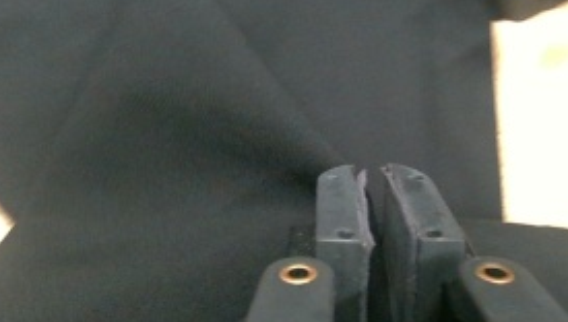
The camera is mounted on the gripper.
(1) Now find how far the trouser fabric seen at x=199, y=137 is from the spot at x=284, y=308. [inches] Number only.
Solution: 3.7
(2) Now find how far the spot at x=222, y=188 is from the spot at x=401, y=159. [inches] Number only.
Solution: 2.6
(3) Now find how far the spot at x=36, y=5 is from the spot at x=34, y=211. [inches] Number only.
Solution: 3.7
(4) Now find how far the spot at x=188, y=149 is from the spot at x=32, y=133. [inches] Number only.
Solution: 1.9
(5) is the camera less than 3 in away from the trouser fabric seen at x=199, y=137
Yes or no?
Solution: No.
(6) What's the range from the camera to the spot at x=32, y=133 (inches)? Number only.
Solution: 5.8
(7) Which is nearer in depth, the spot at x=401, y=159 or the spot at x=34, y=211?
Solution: spot at x=34, y=211
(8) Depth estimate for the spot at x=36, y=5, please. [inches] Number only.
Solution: 7.1
